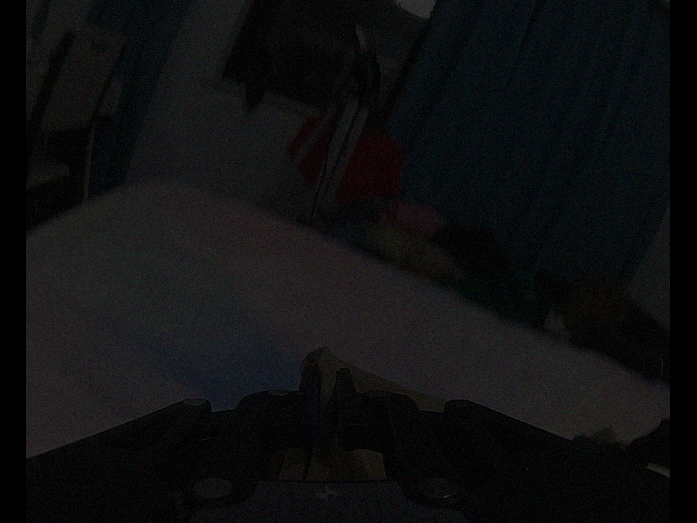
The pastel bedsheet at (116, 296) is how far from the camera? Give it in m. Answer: 0.21 m
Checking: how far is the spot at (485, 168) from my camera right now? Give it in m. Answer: 1.58 m
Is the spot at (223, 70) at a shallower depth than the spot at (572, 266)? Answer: yes
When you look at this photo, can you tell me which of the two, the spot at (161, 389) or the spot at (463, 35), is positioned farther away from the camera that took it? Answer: the spot at (463, 35)
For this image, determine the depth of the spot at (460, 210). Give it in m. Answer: 1.59 m
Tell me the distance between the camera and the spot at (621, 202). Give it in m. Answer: 1.61 m
